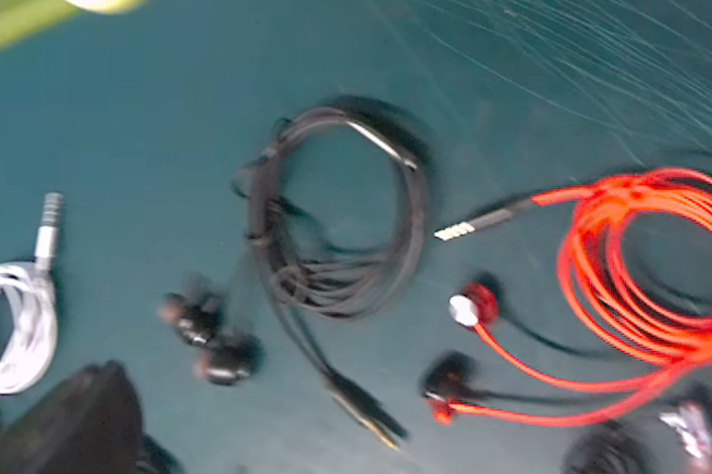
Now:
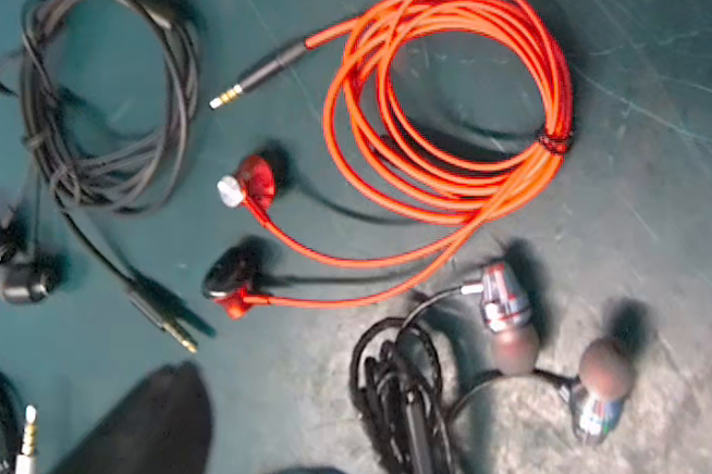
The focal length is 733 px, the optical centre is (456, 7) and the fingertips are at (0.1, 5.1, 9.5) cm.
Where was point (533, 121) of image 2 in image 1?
out of view
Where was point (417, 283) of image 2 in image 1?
[612, 412]
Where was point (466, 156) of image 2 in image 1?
[675, 311]
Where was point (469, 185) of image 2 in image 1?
[677, 335]
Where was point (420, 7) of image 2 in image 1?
[646, 188]
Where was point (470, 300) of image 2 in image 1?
[665, 428]
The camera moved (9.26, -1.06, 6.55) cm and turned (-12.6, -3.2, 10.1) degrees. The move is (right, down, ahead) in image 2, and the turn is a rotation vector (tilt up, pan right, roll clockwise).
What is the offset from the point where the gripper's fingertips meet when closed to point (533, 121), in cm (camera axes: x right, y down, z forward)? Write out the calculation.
Same point in image 1: out of view, so can't triangulate
Depth ≈ 18.2 cm
Right of the camera = (x - centre x) · depth / focal length = (533 - 456) · 18.2 / 733 = 1.9 cm
Down from the camera = (y - centre y) · depth / focal length = (121 - 7) · 18.2 / 733 = 2.8 cm
From the fingertips = (right, down, depth) - fingertips = (1.9, 2.8, 18.2) - (0.1, 5.1, 9.5) = (1.8, -2.3, 8.7) cm
Between the fingers? no
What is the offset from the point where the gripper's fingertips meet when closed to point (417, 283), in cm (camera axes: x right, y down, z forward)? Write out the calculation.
Same point in image 1: (612, 412)
Lens distortion: small
Corrected for the turn = (612, 412) rotated by (12.6, 3.2, -10.1) degrees = (691, 193)
Disparity in x = 691 - 417 = 274 px
Pixels from centre = 691 - 456 = 235 px
Depth = (focal length · move right - pixels from centre · move ahead) / disparity = (733 · 9.26 - 235 · 6.55) / 274 = (6787.58 - 1539.25) / 274 = 5248.33 / 274 = 19.2 cm
Right of the camera ≈ -1.0 cm
Down from the camera ≈ 6.8 cm
From the fingertips = (right, down, depth) - fingertips = (-1.0, 6.8, 19.2) - (0.1, 5.1, 9.5) = (-1.1, 1.7, 9.7) cm
Between the fingers? no
